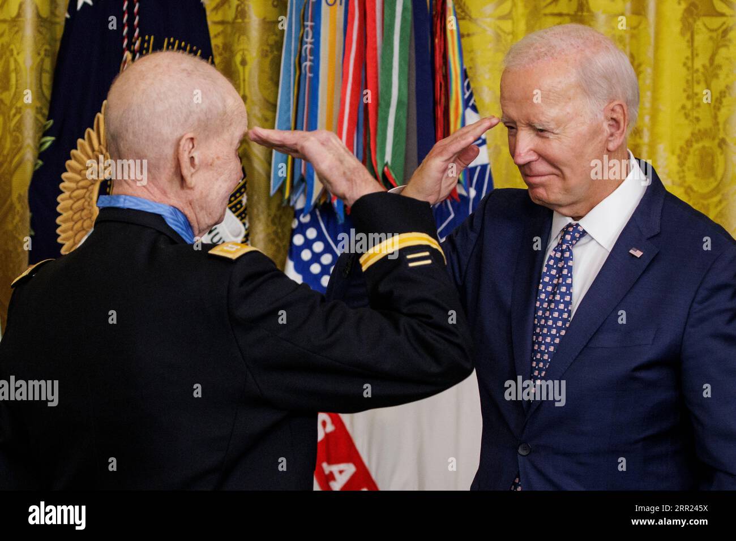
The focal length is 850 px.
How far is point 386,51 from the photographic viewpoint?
3.13m

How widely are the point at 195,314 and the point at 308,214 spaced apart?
6.41 feet

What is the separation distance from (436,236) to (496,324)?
0.42 meters

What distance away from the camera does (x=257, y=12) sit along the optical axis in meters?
3.40

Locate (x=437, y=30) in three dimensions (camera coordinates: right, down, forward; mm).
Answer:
(261, -901, 3197)

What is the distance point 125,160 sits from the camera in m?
1.46

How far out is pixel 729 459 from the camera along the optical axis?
1606mm

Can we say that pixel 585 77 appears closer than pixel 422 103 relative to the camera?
Yes

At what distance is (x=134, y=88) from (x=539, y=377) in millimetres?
989

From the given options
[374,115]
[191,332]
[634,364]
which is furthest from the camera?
[374,115]

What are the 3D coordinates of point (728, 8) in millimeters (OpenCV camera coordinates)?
(1462, -1065, 3453)

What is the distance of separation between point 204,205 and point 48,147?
72.4 inches

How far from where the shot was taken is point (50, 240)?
3.10 meters

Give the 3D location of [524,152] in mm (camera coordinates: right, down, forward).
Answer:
(345, -260, 1873)

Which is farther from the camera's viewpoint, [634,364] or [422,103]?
[422,103]

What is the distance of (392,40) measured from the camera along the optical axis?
10.3 feet

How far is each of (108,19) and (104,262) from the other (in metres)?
1.98

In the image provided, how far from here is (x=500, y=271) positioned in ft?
6.44

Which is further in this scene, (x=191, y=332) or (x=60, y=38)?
(x=60, y=38)

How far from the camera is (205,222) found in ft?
5.02

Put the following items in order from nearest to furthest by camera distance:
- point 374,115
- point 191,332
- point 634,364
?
point 191,332 → point 634,364 → point 374,115

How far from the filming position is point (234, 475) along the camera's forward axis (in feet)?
4.61

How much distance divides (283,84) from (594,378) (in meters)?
1.92
